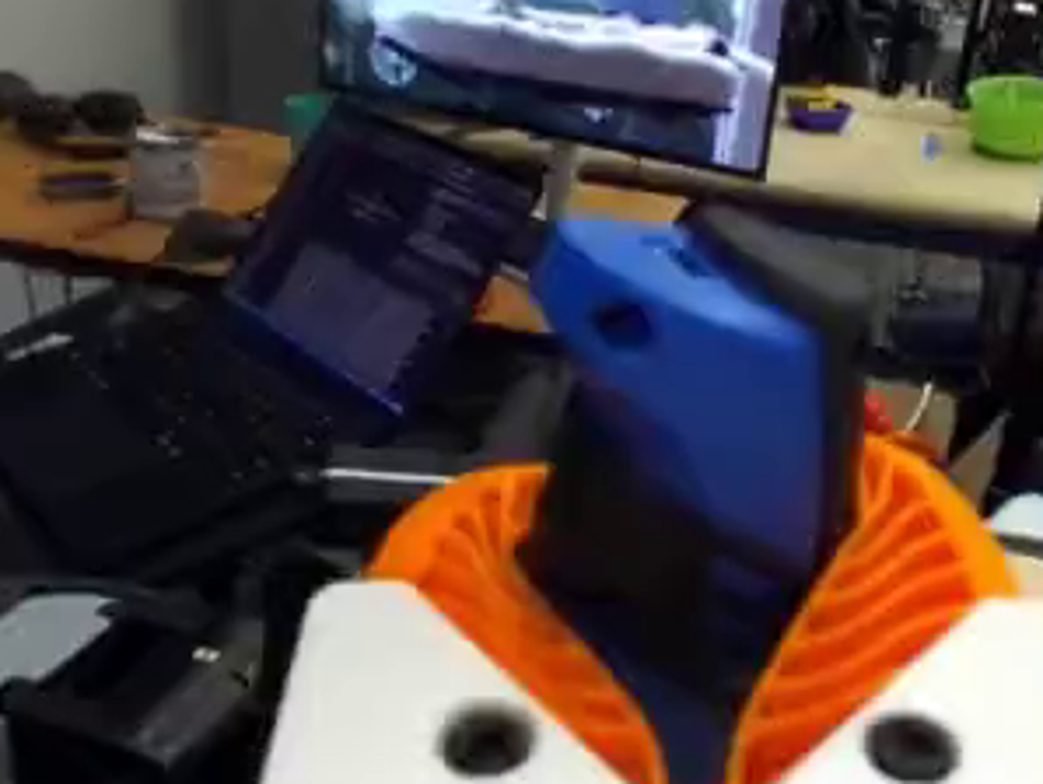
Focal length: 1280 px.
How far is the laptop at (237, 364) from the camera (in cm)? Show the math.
Actual size ≈ 41.7 cm
Edge pixels: (29, 520), (501, 168)
Size in pixels = √((501 - 29)² + (520 - 168)²) = 589 px
Depth = focal length · actual size / size in pixels = 1280 · 41.7 / 589 = 90.6 cm
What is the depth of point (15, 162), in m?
1.873
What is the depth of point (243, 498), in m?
0.843
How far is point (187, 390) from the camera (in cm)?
97.7
